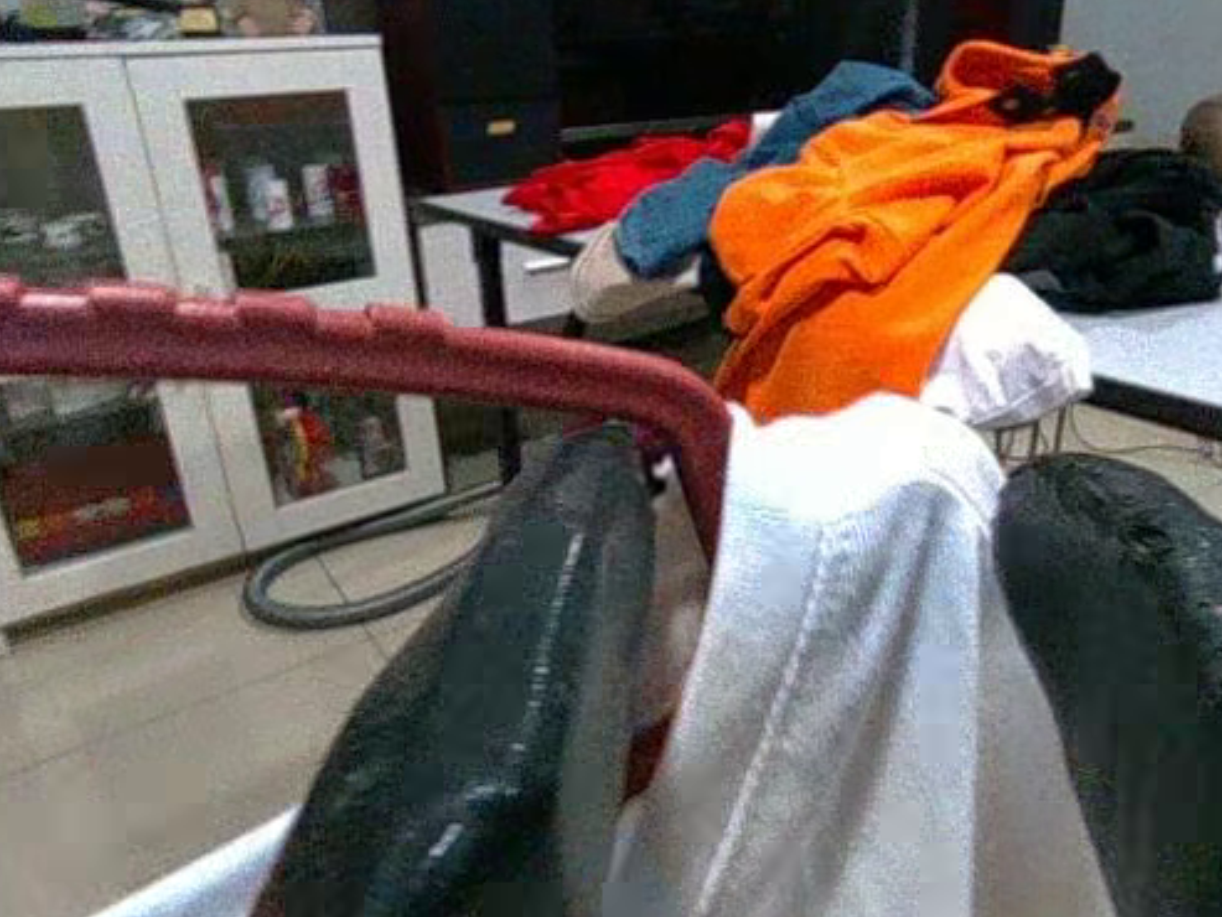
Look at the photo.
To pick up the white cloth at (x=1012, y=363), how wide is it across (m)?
0.090

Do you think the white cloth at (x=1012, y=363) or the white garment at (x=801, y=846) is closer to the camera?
white garment

